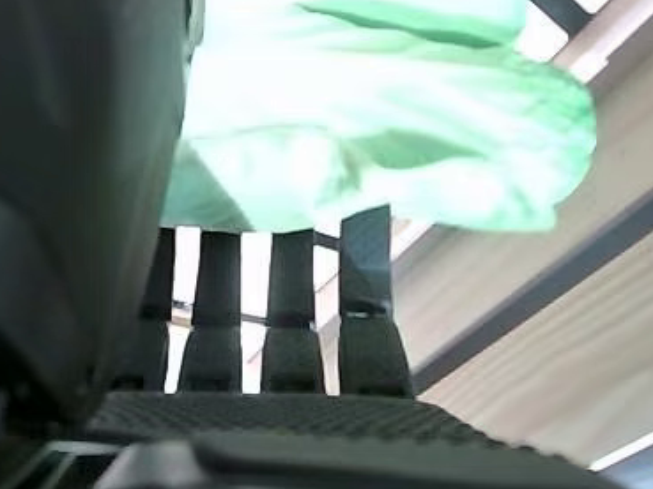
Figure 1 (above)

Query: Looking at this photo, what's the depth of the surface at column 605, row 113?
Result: 25.3 cm
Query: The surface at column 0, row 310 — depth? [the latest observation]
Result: 4.7 cm
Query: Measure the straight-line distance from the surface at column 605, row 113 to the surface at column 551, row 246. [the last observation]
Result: 6.1 cm
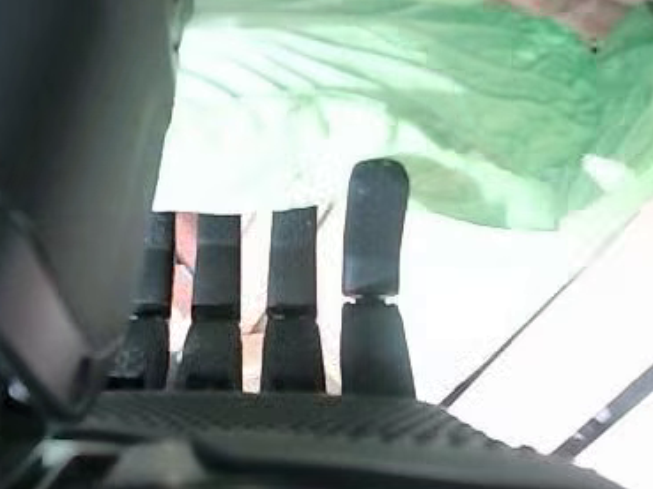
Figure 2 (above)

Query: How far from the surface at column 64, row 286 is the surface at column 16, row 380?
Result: 1.1 cm
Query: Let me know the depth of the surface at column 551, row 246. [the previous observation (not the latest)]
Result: 25.9 cm
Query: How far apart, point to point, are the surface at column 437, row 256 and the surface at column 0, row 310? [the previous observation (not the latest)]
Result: 26.0 cm
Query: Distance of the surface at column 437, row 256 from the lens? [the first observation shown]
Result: 29.2 cm
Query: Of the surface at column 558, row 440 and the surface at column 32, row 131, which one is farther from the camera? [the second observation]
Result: the surface at column 558, row 440
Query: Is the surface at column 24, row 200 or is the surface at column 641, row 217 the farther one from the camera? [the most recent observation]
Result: the surface at column 641, row 217
